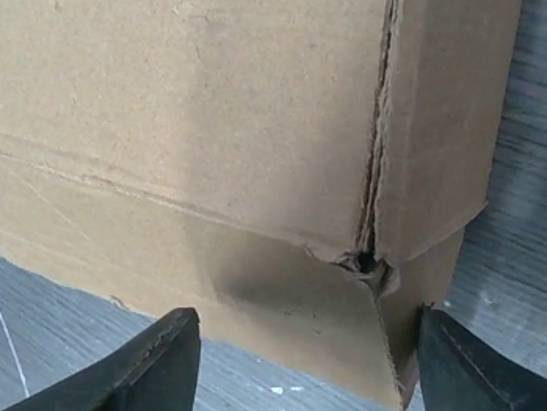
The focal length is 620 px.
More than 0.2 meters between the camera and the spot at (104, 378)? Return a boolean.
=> false
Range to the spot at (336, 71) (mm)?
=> 107 millimeters, roughly.
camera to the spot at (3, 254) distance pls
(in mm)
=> The depth is 226 millimeters.
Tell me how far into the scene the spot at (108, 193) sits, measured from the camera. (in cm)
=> I'd estimate 15.8 centimeters.
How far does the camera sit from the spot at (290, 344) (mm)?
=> Roughly 141 millimeters from the viewpoint.
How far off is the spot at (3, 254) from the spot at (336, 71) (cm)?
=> That's roughly 16.5 centimeters.
